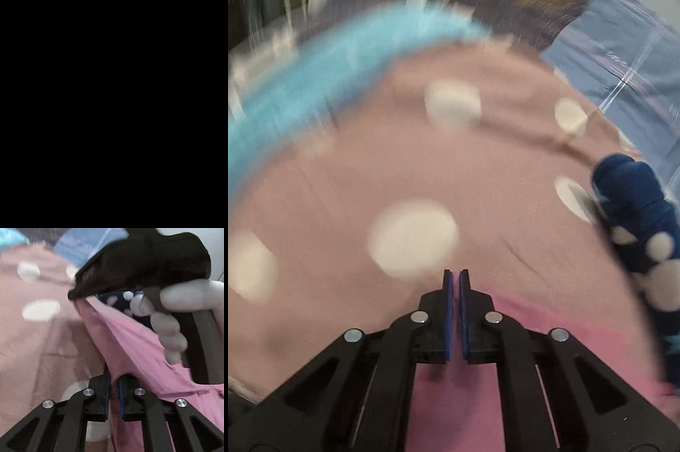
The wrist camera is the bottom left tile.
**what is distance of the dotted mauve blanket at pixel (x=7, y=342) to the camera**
0.123m

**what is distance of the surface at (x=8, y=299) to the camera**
0.178m

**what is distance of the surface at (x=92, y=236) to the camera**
0.703m

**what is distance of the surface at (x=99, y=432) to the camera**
0.103m

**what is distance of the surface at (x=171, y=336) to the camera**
0.102m

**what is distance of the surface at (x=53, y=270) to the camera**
0.360m

